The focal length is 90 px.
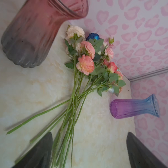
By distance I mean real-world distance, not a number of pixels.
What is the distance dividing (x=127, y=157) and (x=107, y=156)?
0.735ft

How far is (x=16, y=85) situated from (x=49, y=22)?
7.06 inches

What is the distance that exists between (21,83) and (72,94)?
0.495ft

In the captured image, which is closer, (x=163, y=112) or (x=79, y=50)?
(x=79, y=50)

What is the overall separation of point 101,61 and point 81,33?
16.0 centimetres

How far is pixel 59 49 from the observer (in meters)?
0.380

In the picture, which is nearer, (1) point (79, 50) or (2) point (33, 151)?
(2) point (33, 151)

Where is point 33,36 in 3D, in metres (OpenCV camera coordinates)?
(-0.096, -0.085, 0.184)

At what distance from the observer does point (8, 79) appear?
245 millimetres

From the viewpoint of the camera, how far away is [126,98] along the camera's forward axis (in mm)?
743

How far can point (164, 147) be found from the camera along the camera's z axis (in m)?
0.618

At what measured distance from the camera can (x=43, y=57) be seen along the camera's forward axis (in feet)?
0.825

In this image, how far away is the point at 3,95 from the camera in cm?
23.2

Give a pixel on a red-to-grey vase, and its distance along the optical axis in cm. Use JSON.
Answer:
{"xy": [33, 36], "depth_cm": 18.5}

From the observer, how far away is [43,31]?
178 millimetres

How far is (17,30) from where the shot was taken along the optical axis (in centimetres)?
18.5

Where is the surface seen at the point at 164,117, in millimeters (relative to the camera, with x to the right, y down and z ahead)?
(598, 228, 663)

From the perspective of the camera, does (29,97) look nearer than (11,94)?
No
